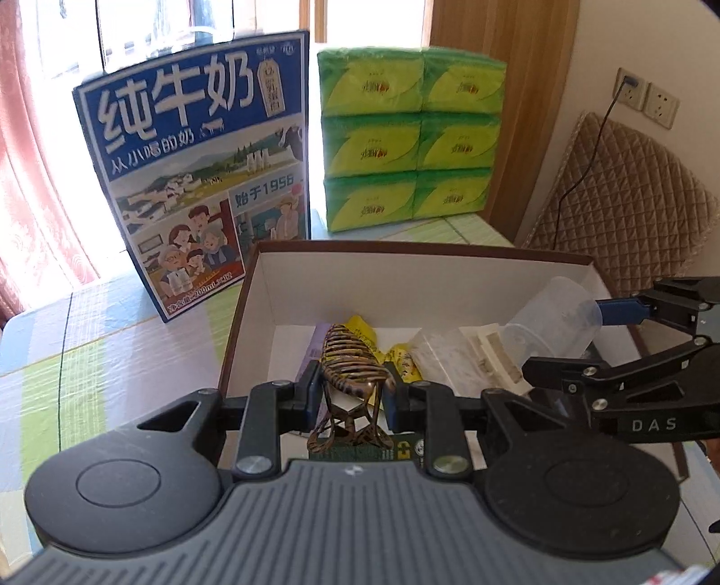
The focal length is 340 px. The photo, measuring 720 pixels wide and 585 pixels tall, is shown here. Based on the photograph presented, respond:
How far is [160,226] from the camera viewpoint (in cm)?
27.8

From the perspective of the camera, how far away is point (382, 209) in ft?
1.52

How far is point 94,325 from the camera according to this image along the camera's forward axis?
0.33 meters

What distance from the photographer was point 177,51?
191 millimetres

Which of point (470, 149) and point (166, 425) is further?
point (470, 149)

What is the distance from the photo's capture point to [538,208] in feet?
2.86

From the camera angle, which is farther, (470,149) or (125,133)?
(470,149)

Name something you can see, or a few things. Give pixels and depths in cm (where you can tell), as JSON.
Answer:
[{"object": "blue milk carton box", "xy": [203, 180], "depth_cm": 28.6}, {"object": "open brown-rimmed box", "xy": [405, 270], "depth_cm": 29.8}, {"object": "cup", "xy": [554, 322]}]

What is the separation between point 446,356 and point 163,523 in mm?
283

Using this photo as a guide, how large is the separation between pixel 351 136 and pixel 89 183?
1.10m

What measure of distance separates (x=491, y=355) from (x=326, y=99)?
328mm

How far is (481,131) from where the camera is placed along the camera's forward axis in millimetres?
416

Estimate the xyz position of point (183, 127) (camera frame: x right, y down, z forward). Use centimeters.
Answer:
(-14.7, -13.9, 23.9)

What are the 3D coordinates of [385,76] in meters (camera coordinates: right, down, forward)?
(0.037, -0.248, 0.336)

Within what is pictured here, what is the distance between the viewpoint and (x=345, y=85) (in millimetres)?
333

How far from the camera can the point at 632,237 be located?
576 mm

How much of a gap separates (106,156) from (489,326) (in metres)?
0.40

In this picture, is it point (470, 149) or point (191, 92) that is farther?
point (470, 149)
